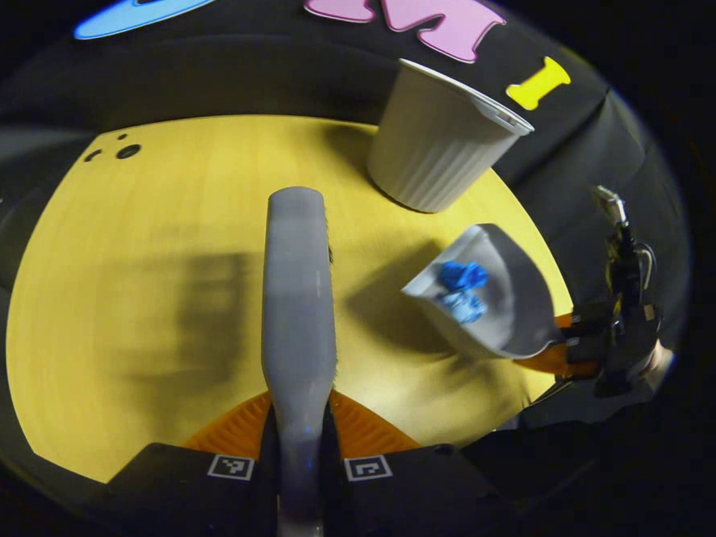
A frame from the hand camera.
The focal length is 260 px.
The estimated distance from the surface at x=263, y=187 to the round yellow wood-grain tabletop seen at x=173, y=320 is 18.0cm.
The depth of the round yellow wood-grain tabletop seen at x=173, y=320 is 15.6cm.
Depth-wise, the surface at x=182, y=271 exceeds the surface at x=224, y=459 by 12.2cm.
Comparing the surface at x=263, y=187 and the surface at x=362, y=335, the more distant object is the surface at x=263, y=187.
The surface at x=363, y=366 is at a depth of 19.6cm.
The surface at x=473, y=210 is at a depth of 38.4cm.
